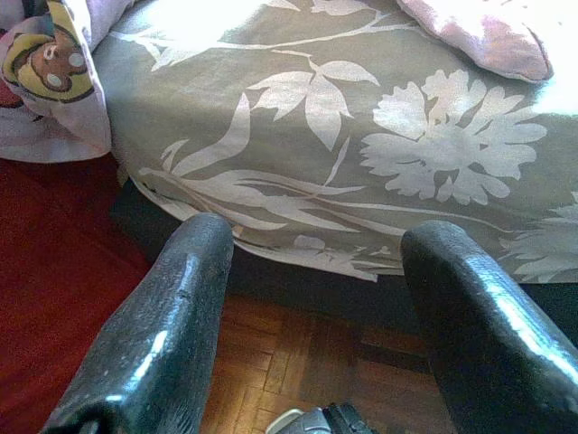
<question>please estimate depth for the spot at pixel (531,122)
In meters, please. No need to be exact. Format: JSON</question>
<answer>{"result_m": 0.22}</answer>
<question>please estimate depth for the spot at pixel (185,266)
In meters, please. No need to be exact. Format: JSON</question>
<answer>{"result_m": 0.07}</answer>
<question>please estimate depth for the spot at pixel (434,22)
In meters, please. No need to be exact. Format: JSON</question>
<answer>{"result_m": 0.23}</answer>
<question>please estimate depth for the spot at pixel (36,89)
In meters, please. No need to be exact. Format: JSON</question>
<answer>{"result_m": 0.26}</answer>
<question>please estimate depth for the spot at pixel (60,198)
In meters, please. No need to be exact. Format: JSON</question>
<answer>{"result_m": 0.41}</answer>
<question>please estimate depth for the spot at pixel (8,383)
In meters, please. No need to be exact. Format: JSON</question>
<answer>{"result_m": 0.43}</answer>
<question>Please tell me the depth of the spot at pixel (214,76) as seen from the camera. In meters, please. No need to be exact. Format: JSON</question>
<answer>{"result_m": 0.27}</answer>
